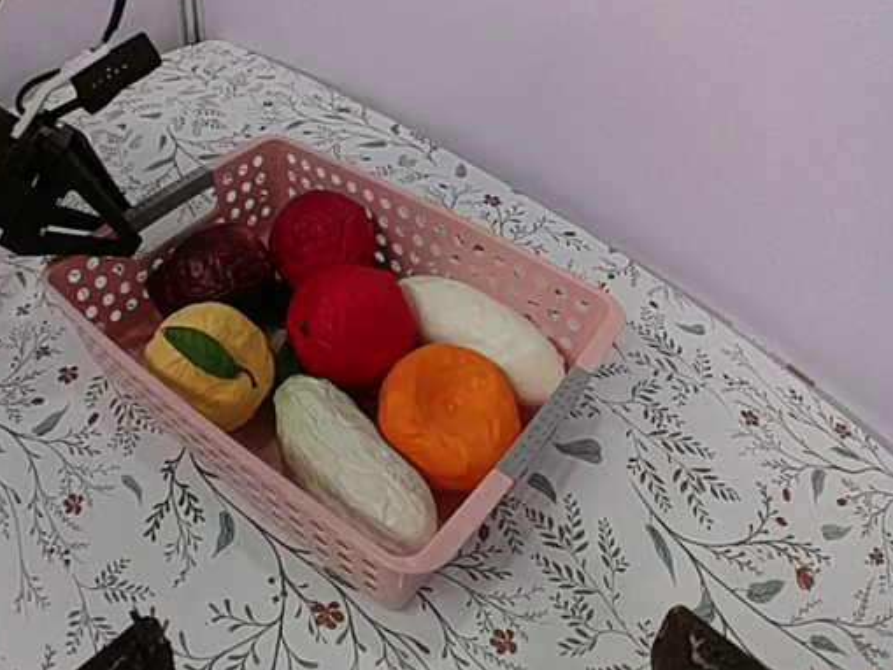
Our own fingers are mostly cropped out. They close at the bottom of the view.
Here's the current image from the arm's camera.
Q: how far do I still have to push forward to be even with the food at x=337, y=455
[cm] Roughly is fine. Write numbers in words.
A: Seventeen centimetres.
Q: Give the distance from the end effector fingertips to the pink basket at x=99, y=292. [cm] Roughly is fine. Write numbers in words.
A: Thirty-four centimetres.
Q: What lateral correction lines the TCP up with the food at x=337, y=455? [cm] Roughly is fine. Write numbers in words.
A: Three centimetres to the left.
